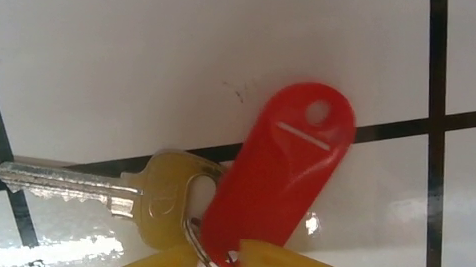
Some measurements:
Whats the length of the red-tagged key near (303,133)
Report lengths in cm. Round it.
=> 5 cm
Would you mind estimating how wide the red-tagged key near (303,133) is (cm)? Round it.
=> 2 cm
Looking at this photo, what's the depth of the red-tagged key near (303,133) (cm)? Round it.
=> 9 cm
